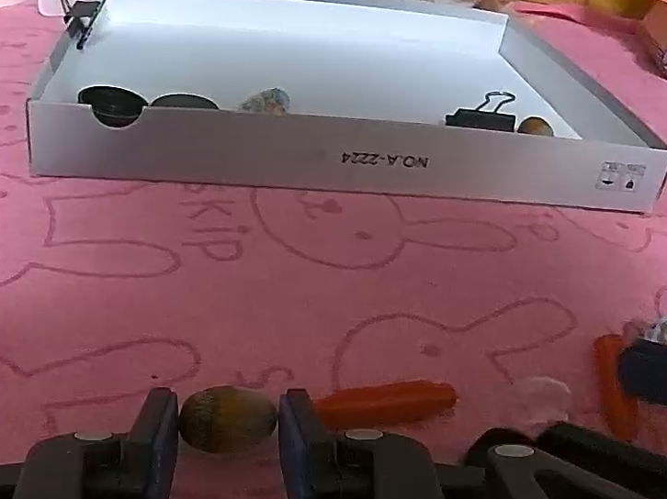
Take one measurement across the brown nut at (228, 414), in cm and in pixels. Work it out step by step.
Physical size ≈ 1.8 cm
Edges: (228, 385), (228, 454)
Size in pixels = 454 - 385 = 69 px
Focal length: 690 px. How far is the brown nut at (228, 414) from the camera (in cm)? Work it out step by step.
Depth = focal length · physical size / size in pixels = 690 · 1.8 / 69 = 18.0 cm
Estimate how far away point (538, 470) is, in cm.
8.2
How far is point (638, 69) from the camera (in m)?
0.526
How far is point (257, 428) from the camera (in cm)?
17.1
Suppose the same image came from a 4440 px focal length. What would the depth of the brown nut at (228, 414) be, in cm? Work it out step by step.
Depth = focal length · physical size / size in pixels = 4440 · 1.8 / 69 = 115.8 cm
